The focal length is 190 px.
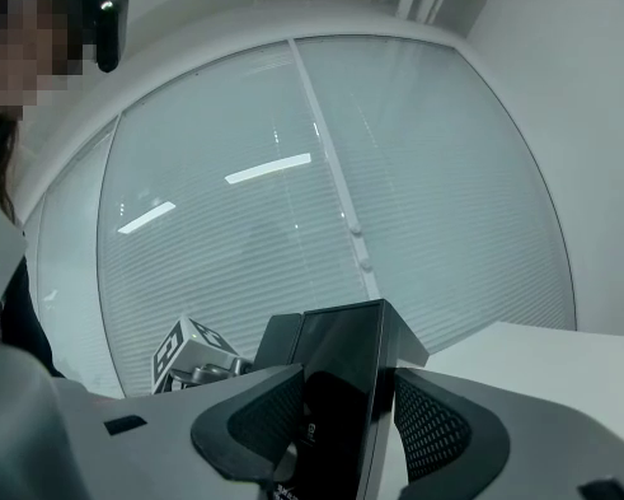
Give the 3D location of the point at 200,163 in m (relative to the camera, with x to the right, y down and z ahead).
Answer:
(-0.452, -0.347, 0.715)

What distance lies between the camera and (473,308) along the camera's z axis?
489 mm

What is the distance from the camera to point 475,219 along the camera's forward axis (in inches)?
21.45

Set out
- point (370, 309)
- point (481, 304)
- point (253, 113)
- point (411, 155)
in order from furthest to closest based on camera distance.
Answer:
point (253, 113)
point (411, 155)
point (481, 304)
point (370, 309)

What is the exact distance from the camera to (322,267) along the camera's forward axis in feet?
1.887

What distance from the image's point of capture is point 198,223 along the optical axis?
661 mm

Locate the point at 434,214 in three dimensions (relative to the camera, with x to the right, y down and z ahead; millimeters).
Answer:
(404, -129, 565)

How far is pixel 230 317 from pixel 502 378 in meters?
0.759

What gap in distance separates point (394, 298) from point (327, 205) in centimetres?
35.9

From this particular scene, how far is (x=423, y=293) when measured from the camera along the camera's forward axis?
1.712 ft

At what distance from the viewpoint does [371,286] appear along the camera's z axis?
0.545 m

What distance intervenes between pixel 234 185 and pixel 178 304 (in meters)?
0.460

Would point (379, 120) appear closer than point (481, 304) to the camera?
No

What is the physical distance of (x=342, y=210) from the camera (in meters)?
0.601

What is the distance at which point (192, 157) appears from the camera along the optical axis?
2.393 feet

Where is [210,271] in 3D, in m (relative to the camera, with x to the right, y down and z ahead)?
(-0.341, 0.066, 0.620)

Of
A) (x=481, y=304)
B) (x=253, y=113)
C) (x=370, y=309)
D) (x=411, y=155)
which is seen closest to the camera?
(x=370, y=309)

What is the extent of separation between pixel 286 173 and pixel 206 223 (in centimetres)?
32.5

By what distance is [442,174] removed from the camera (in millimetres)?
589

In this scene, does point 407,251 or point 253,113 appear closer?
point 407,251

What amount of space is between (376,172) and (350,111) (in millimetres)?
304

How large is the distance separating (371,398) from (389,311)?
0.049 meters
